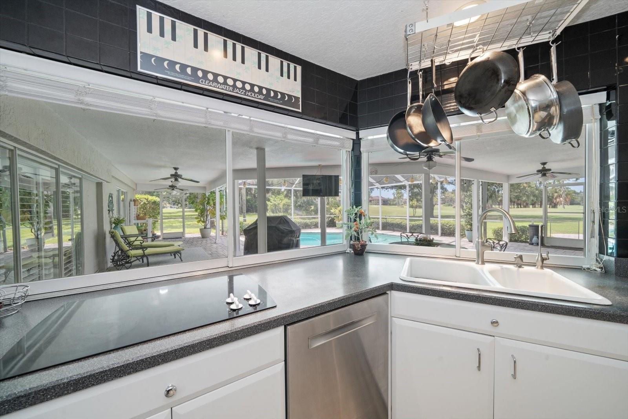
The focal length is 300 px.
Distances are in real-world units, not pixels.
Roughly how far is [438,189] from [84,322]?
2.33m

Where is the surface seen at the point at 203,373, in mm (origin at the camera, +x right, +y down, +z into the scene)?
(-378, 563, 1024)

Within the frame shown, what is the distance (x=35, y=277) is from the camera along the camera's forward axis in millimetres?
1371

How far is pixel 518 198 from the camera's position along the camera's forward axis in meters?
2.07

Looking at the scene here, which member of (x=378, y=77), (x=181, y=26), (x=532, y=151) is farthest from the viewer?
(x=378, y=77)

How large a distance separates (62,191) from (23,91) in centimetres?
45

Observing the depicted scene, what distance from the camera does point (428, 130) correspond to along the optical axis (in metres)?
1.69

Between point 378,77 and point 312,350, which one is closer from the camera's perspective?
point 312,350

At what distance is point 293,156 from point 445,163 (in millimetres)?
1206

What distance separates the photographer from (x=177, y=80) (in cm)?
167

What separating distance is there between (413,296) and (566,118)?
1.18m

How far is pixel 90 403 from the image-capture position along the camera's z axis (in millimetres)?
839

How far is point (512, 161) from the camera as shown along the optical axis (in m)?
2.11

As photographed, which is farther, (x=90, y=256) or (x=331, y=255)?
(x=331, y=255)

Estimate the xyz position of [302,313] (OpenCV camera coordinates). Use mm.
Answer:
(-49, 441, 1271)

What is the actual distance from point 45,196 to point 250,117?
3.87 feet

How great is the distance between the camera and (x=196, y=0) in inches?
62.6

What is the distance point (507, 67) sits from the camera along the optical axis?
1456mm

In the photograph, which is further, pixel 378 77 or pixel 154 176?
pixel 378 77

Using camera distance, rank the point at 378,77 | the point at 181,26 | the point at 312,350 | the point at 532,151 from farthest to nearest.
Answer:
the point at 378,77, the point at 532,151, the point at 181,26, the point at 312,350

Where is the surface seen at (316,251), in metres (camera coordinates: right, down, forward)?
(0.03, 0.36, 2.55)

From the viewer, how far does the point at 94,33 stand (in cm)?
142

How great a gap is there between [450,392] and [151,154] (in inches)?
81.3
